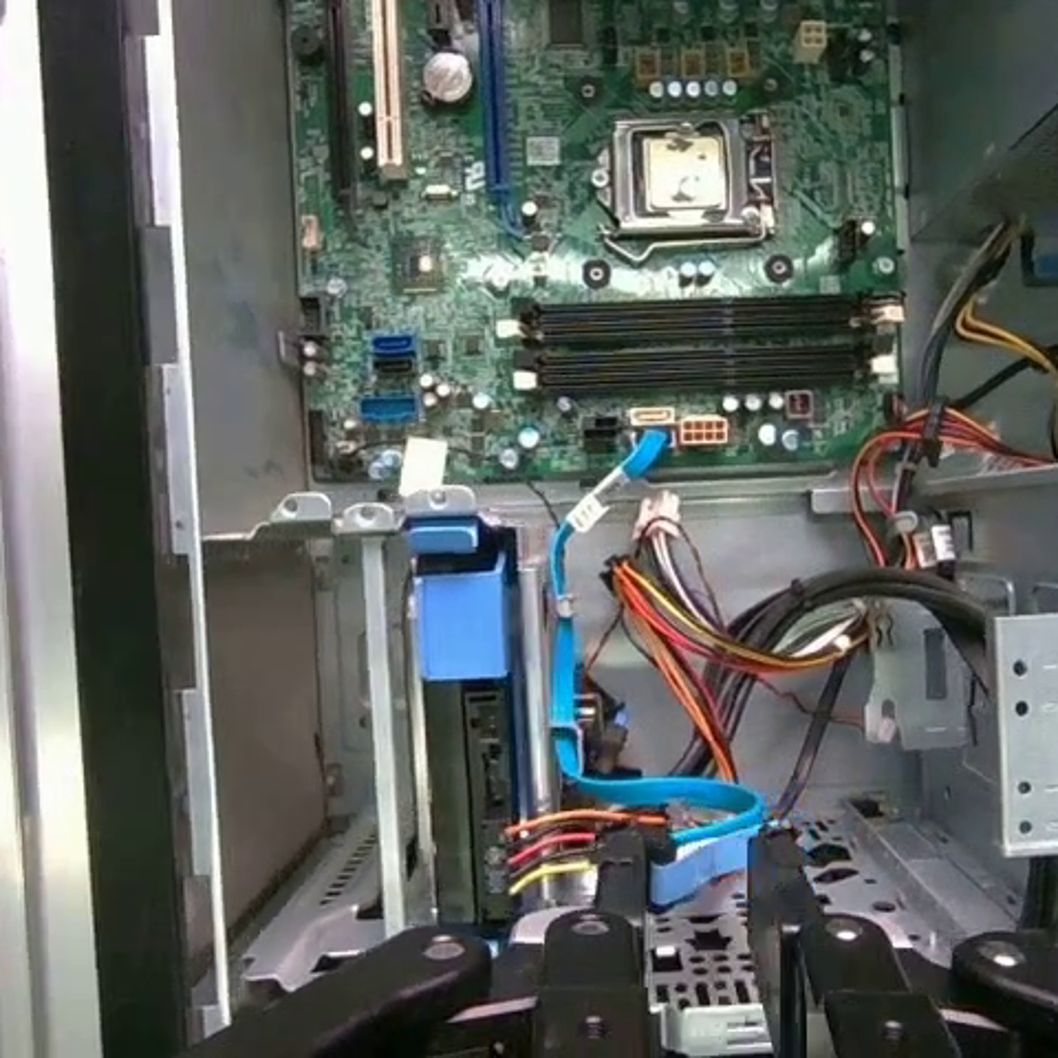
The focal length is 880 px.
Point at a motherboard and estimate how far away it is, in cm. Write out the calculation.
Location: (594, 221)
Edge pixels: (300, 241), (895, 241)
Span in the image = 895 − 300 = 595 px
True span ≈ 24.8 cm
Distance from the camera = focal length × true span / span in the image = 880 × 24.8 / 595 = 36.7 cm
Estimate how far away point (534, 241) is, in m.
0.361
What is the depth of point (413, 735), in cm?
23.0
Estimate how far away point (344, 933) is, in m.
0.248
